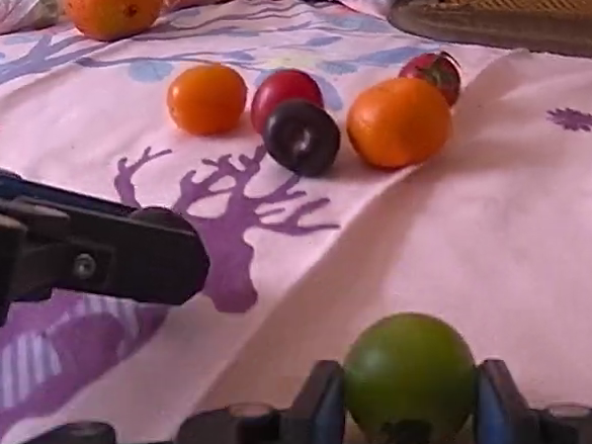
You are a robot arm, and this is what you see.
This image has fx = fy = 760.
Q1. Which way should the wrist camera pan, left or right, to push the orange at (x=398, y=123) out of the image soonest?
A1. left

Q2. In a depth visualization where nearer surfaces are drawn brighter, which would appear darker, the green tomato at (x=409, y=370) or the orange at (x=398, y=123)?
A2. the orange

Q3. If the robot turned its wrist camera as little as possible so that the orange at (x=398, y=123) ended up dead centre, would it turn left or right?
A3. right

